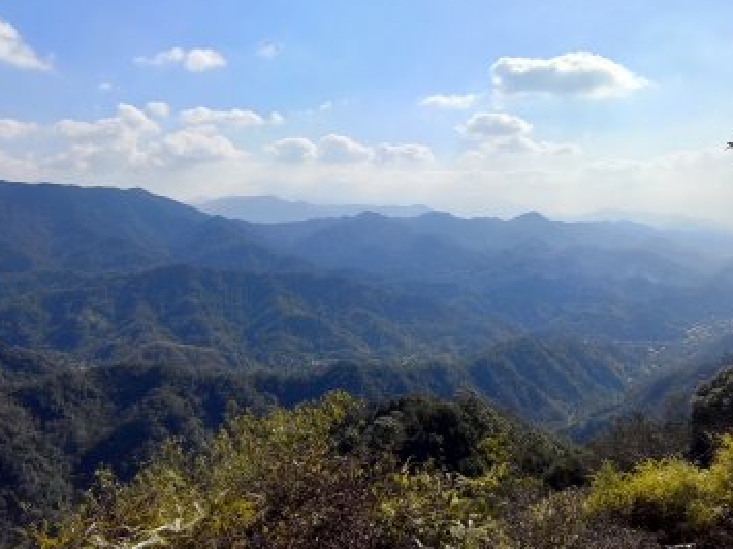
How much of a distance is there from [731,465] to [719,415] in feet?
49.8

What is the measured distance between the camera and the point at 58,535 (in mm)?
2368

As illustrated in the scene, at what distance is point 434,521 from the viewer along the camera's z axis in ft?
8.42

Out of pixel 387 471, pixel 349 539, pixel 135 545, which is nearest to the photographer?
pixel 135 545

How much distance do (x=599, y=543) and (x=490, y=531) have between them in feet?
1.37

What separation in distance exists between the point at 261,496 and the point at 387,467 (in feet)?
1.74

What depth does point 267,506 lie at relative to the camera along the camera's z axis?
2410 mm

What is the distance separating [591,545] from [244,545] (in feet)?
3.99

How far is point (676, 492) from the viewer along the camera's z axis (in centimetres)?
407

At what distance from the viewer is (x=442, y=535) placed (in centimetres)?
252

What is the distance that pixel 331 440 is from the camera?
2.93 metres

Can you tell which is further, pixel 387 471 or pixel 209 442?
pixel 209 442

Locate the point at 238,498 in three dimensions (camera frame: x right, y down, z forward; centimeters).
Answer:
(-40, 69, 247)

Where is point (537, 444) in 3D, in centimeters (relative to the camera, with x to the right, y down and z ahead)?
(585, 582, 2729)

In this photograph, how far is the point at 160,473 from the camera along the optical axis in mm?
2903

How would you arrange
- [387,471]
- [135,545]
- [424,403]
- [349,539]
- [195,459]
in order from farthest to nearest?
[424,403] → [195,459] → [387,471] → [349,539] → [135,545]

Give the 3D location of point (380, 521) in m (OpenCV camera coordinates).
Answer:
(0.04, 0.76, 2.45)

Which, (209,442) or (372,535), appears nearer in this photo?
(372,535)

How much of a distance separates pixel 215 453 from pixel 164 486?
998 mm

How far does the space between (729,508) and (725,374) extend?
17.9 metres

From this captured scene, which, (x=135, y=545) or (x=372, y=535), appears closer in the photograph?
(x=135, y=545)

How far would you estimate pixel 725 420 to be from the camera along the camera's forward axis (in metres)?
17.5

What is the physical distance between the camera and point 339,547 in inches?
89.4
